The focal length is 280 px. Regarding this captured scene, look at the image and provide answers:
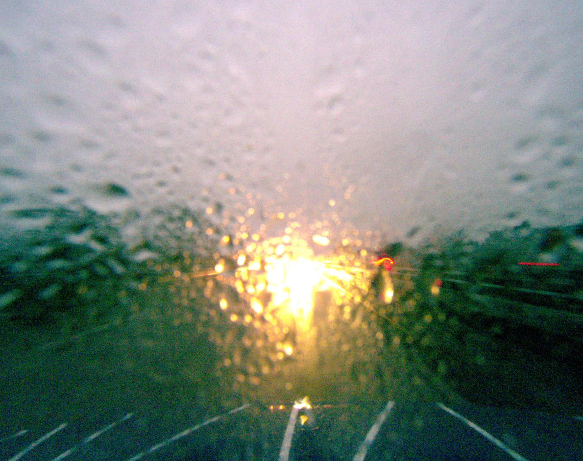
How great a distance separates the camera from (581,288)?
12.8ft

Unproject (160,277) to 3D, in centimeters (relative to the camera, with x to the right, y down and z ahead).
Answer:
(-850, 311, 1807)

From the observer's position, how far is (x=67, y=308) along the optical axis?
1047 centimetres

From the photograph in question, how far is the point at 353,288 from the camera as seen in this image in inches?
545

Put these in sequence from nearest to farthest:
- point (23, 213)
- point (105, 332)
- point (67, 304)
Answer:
point (105, 332) < point (67, 304) < point (23, 213)

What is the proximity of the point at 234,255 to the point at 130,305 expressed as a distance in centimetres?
4362

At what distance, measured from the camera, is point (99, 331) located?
7046 millimetres

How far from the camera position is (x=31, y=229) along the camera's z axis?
4568 centimetres

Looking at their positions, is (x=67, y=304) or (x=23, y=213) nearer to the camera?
(x=67, y=304)

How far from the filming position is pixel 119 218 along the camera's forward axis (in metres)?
51.6

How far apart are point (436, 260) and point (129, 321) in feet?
122

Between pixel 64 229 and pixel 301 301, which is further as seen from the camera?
pixel 64 229

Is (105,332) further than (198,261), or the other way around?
(198,261)

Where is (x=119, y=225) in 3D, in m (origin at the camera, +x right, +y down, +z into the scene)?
(-30.96, -0.71, 51.49)

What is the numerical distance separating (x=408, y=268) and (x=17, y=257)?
150 feet

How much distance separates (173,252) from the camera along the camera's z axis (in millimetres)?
43690

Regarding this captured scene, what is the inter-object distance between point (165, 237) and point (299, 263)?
22748 millimetres

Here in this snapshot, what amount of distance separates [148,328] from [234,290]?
8742mm

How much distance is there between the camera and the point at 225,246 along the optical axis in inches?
1911

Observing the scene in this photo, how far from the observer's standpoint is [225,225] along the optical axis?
44959 mm

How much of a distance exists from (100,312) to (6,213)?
1352 cm

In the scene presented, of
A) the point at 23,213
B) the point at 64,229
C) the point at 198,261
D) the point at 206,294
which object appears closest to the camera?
the point at 206,294

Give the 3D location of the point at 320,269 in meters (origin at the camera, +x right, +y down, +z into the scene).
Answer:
(4.07, 5.68, 39.19)
